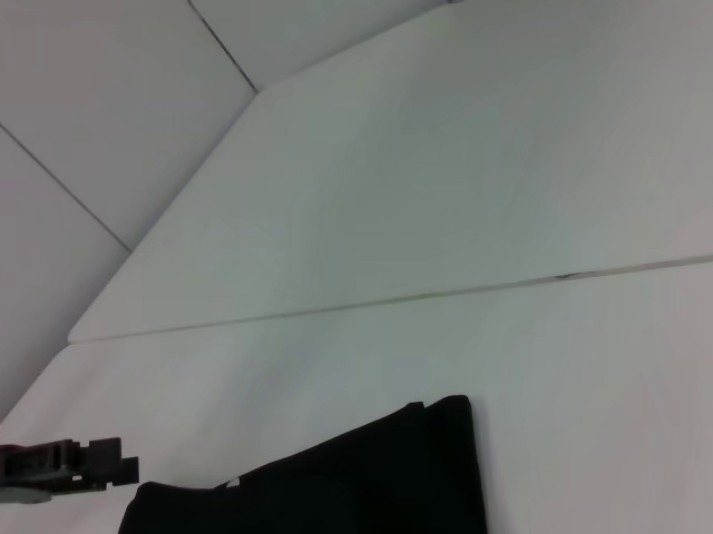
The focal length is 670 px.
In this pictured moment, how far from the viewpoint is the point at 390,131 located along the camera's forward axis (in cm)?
78.6

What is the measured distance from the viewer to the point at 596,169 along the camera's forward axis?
51.8 centimetres

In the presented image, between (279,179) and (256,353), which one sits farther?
(279,179)

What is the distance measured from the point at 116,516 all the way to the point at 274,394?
0.159m

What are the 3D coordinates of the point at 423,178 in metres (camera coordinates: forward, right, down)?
(0.661, 0.060, -0.089)

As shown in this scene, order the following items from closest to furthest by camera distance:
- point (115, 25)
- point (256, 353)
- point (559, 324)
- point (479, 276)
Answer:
1. point (559, 324)
2. point (479, 276)
3. point (256, 353)
4. point (115, 25)

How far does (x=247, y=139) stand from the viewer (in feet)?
3.546

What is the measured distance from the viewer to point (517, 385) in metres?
0.410

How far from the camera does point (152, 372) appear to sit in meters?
0.692

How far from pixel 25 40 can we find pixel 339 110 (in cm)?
43.7

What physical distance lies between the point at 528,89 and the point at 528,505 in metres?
0.448

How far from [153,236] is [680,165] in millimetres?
749

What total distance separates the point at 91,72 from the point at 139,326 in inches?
17.15

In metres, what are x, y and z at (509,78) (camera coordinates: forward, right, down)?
(0.712, 0.154, -0.200)

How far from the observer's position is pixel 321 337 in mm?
564

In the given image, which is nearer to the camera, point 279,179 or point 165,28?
point 279,179

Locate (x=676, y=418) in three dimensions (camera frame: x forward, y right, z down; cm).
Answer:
(33.8, 15.5, 7.4)

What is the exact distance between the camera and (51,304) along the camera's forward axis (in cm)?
93.6

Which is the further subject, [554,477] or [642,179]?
[642,179]

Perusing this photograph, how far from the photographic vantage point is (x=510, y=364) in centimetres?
42.4

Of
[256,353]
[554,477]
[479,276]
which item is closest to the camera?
[554,477]

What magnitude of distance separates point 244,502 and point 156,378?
25.1 cm

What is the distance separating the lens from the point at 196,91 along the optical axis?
3.750 ft
